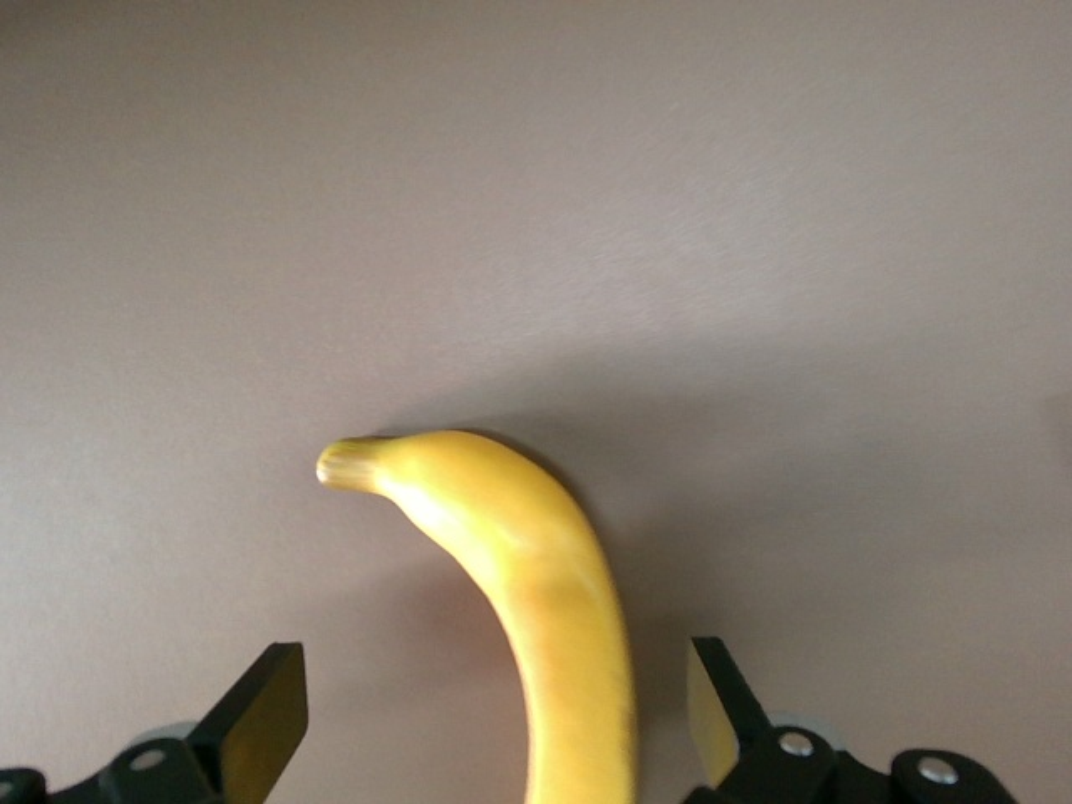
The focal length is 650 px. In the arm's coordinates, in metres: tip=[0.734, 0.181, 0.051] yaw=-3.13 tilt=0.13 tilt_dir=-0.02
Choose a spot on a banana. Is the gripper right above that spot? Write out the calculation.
Banana: pixel (538, 570)
Spot straight below the gripper: (519, 610)
Gap right in the image ≈ 0.005 m
Gap up in the image ≈ 0.013 m
Image right, in the arm's axes = (cos(yaw), sin(yaw)) = (cos(-3.13), sin(-3.13)) = (-1.000, -0.012)
Image up, in the arm's axes = (-sin(yaw), cos(yaw)) = (0.012, -1.000)
Move = gap right × image right + gap up × image up = 0.005 × (-1.000, -0.012) + 0.013 × (0.012, -1.000) = (-0.005, -0.013) m
Target = tip + move = (0.734, 0.181) + (-0.005, -0.013) = (0.729, 0.168) m
Length of the move = √((-0.005)² + (-0.013)²) = 0.014 m
Lined up (within 0.02 m)? 0.014 < 0.02, so yes
